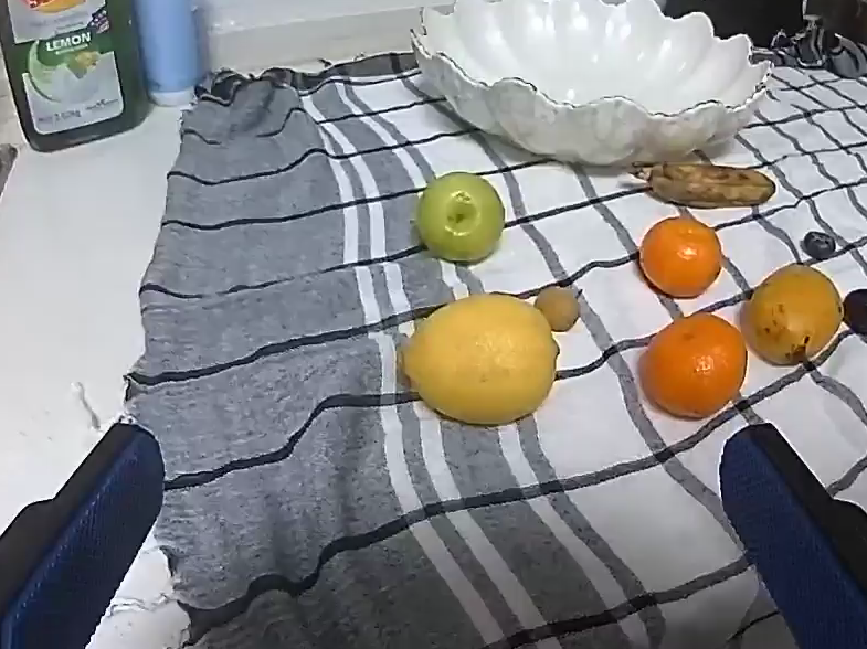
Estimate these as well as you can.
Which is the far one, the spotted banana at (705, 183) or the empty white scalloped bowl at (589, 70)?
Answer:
The empty white scalloped bowl
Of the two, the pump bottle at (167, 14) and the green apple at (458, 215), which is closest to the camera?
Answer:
The green apple
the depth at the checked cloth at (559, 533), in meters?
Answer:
0.241 m
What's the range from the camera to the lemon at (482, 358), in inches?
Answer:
10.4 in
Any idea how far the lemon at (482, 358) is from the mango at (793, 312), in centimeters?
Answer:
16.2 cm
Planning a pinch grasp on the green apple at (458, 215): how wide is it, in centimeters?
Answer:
4.9 cm
